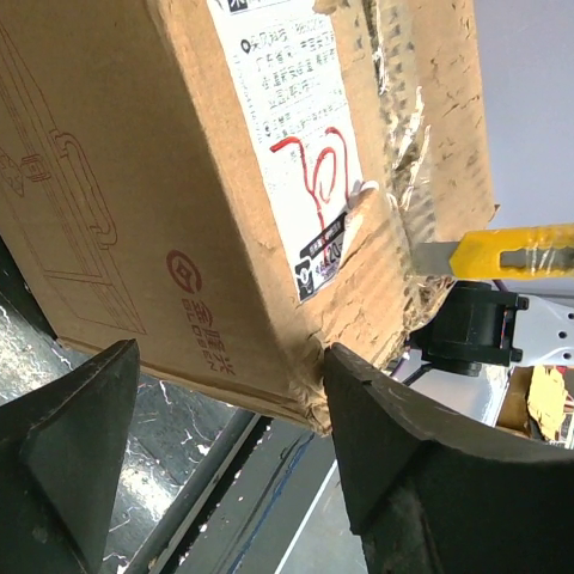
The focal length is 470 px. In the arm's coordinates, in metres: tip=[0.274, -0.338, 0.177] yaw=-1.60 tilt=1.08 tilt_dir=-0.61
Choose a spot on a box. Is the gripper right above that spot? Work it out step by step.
Box: pixel (211, 178)
Going straight down, the gripper lands at: (229, 351)
Offset right in the image ≈ -0.026 m
Offset up in the image ≈ 0.048 m
Image right, in the arm's axes = (cos(yaw), sin(yaw)) = (cos(-1.60), sin(-1.60)) = (-0.029, -1.000)
Image up, in the arm's axes = (-sin(yaw), cos(yaw)) = (1.000, -0.029)
Move = offset right × image right + offset up × image up = -0.026 × (-0.029, -1.000) + 0.048 × (1.000, -0.029) = (0.049, 0.025) m
Goal = tip + move = (0.274, -0.338) + (0.049, 0.025) = (0.323, -0.313) m
Length of the move = √(0.049² + 0.025²) = 0.055 m
Lined up (within 0.02 m)? 0.055 ≥ 0.02, so no
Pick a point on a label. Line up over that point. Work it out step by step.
Label: pixel (279, 47)
Going straight down, the gripper lands at: (229, 351)
Offset right in the image ≈ -0.007 m (as if seen from straight overhead; perspective puts the point's pixel right of the landing spot)
Offset up in the image ≈ 0.085 m
Image right, in the arm's axes = (cos(yaw), sin(yaw)) = (cos(-1.60), sin(-1.60)) = (-0.029, -1.000)
Image up, in the arm's axes = (-sin(yaw), cos(yaw)) = (1.000, -0.029)
Move = offset right × image right + offset up × image up = -0.007 × (-0.029, -1.000) + 0.085 × (1.000, -0.029) = (0.085, 0.005) m
Goal = tip + move = (0.274, -0.338) + (0.085, 0.005) = (0.359, -0.333) m
Length of the move = √(0.085² + 0.005²) = 0.085 m
Lined up to begin with (within 0.02 m)? 0.085 ≥ 0.02, so no
